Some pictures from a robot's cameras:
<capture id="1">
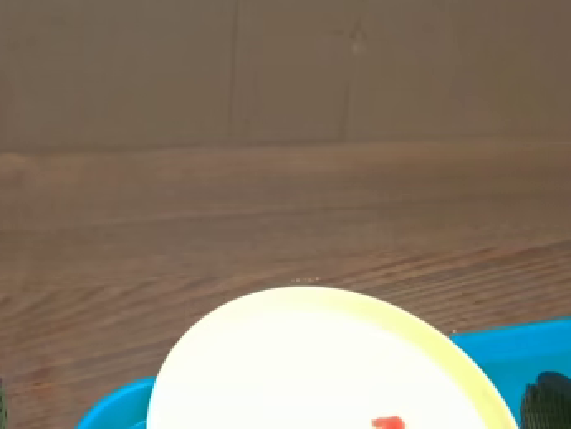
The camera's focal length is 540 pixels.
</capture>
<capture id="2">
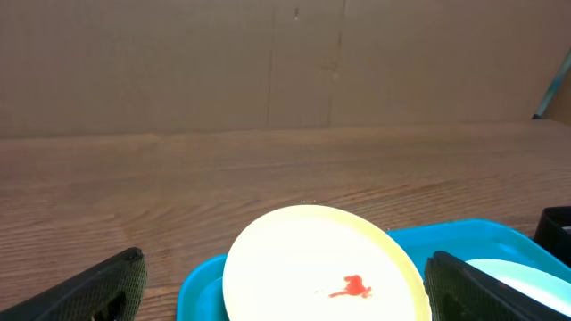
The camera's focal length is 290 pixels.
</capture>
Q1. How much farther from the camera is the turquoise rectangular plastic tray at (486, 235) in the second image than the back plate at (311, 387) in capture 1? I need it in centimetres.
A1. 7.1 centimeters

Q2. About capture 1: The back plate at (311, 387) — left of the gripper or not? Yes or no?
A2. no

